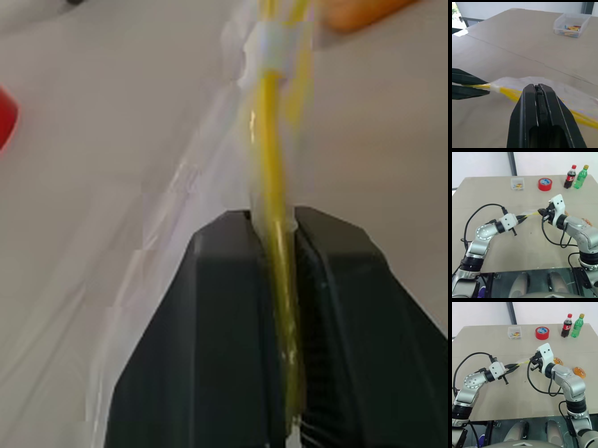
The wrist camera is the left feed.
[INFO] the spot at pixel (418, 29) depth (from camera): 28.8 cm
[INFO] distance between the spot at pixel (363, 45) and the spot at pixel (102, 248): 14.7 cm
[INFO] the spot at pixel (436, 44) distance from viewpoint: 27.5 cm
